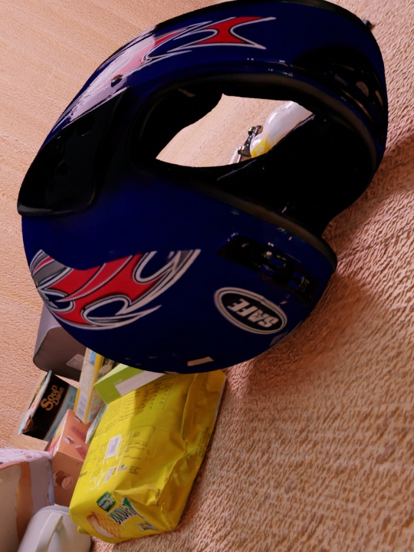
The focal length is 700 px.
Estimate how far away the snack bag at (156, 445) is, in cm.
72.0
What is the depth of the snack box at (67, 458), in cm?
101.2
